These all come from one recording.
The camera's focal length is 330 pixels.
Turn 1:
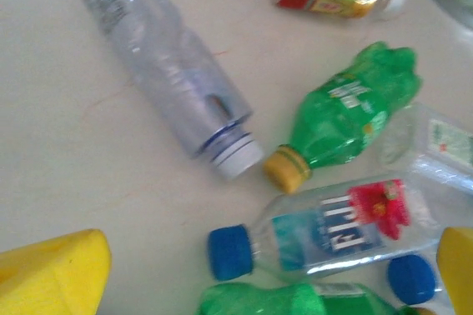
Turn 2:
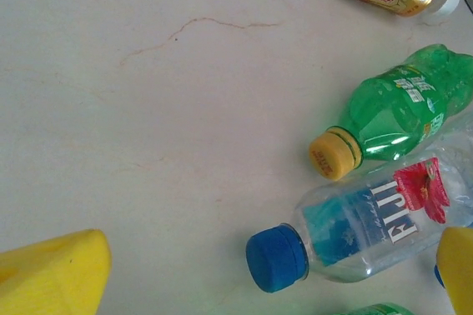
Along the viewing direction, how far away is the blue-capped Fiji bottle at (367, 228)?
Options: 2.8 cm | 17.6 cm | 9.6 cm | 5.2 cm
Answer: 17.6 cm
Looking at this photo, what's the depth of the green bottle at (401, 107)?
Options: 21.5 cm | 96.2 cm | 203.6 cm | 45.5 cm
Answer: 21.5 cm
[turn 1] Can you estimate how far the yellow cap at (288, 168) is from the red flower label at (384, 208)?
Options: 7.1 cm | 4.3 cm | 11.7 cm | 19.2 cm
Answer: 7.1 cm
